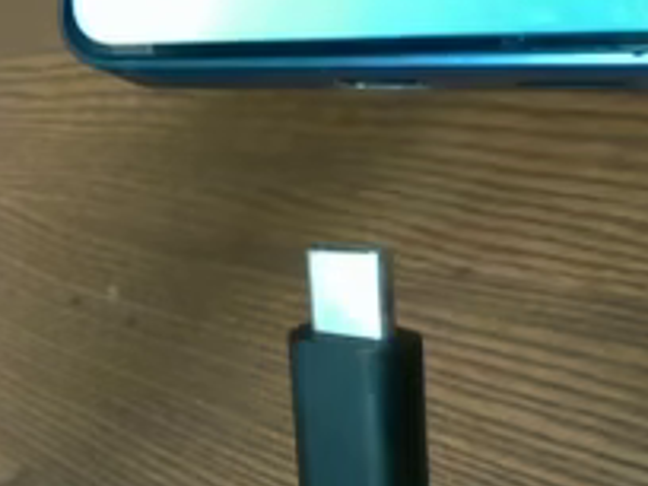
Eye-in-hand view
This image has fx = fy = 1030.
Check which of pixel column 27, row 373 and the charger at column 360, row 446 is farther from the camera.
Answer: Of pixel column 27, row 373 and the charger at column 360, row 446, the one farther from the camera is pixel column 27, row 373.
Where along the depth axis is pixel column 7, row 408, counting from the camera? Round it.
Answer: The distance from the camera to pixel column 7, row 408 comes out to 15 inches.
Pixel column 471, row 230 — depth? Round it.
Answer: In camera coordinates, pixel column 471, row 230 has a depth of 10 inches.
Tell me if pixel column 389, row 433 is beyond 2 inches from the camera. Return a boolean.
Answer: true
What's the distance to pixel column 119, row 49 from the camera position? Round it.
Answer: The scene depth at pixel column 119, row 49 is 4 inches.
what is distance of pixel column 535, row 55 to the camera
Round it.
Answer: From where the picture was taken, pixel column 535, row 55 is about 3 inches away.
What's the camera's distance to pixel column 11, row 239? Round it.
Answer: Along the camera's viewing axis, pixel column 11, row 239 is 16 inches out.
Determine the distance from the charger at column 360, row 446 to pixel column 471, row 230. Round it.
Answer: As the crow flies, the charger at column 360, row 446 to pixel column 471, row 230 is 7 inches.
